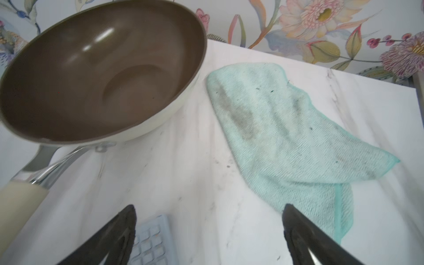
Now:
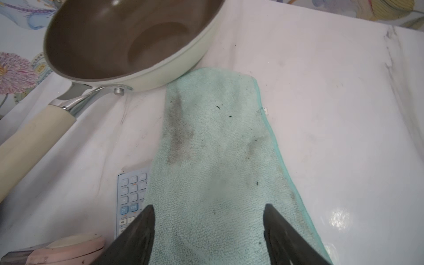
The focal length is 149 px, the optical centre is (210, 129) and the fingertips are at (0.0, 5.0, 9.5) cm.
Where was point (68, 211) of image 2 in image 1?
out of view
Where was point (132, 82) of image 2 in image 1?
[118, 139]
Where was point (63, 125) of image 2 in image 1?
[33, 202]
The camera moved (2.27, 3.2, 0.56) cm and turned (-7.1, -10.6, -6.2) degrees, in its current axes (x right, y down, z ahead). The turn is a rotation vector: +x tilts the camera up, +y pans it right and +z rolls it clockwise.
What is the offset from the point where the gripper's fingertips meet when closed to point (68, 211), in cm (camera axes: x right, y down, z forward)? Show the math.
Same point in image 1: out of view, so can't triangulate
Depth by eye ≈ 21.3 cm
Right of the camera ≈ -20.3 cm
Down from the camera ≈ 11.1 cm
From the fingertips = (right, down, depth) − fingertips = (-20.3, 11.1, 21.3) − (0.0, 5.0, 9.5) = (-20.3, 6.1, 11.8) cm
Between the fingers? no
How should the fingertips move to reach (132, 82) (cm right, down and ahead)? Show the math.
Same point in image 1: (118, 139)
Lens distortion: small, but non-square pixels can throw off triangulation
Depth by eye ≈ 18.2 cm
Right of the camera ≈ -9.5 cm
Down from the camera ≈ -5.3 cm
From the fingertips = (right, down, depth) − fingertips = (-9.5, -5.3, 18.2) − (0.0, 5.0, 9.5) = (-9.5, -10.3, 8.7) cm
Between the fingers? no
